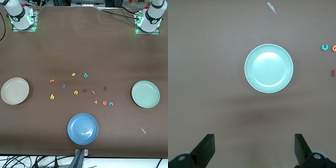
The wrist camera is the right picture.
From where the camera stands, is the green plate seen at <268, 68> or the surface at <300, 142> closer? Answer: the surface at <300, 142>
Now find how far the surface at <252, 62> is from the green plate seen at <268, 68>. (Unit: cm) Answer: 7.3 centimeters
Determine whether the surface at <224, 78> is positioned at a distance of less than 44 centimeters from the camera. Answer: no
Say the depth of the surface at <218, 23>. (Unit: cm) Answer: 55.9 centimeters
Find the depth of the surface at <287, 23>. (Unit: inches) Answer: 21.2 inches
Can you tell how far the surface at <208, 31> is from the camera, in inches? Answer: 22.3 inches
